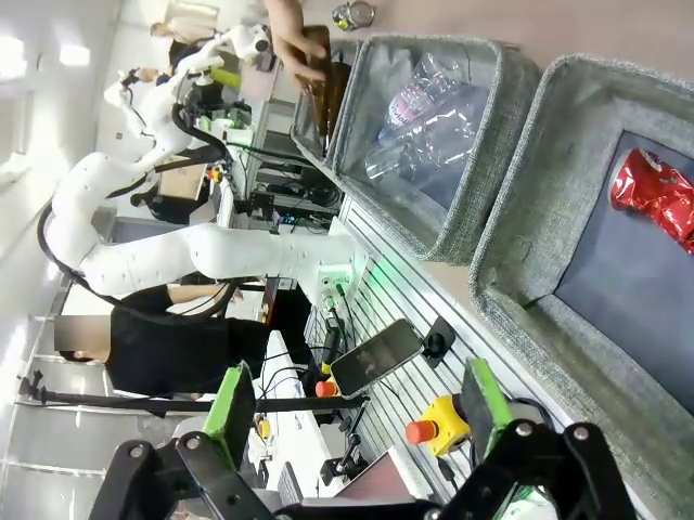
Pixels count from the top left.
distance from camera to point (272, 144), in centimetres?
Its depth is about 232.6 cm.
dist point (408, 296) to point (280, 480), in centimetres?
68.4 cm or so.
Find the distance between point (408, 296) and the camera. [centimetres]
I'd estimate 77.4 cm.
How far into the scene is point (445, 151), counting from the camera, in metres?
I'd estimate 0.466 m.
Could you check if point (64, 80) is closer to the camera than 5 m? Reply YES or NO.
YES
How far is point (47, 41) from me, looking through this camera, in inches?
Somewhere near 84.5 in.
